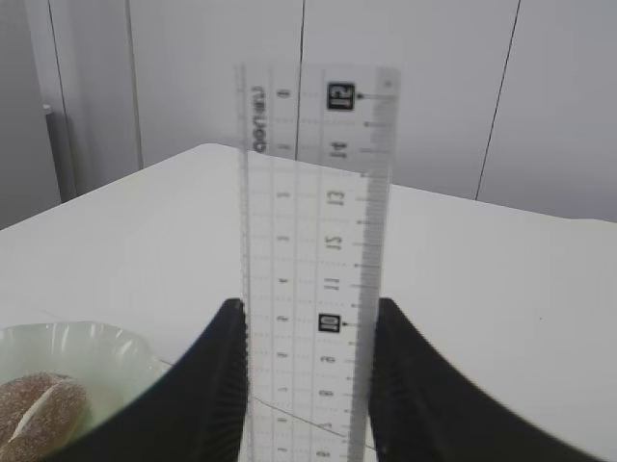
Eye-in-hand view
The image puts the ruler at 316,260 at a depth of 4.0 in.
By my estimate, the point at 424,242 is 28.1 in from the camera.
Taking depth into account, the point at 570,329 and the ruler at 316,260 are 21.1 in apart.
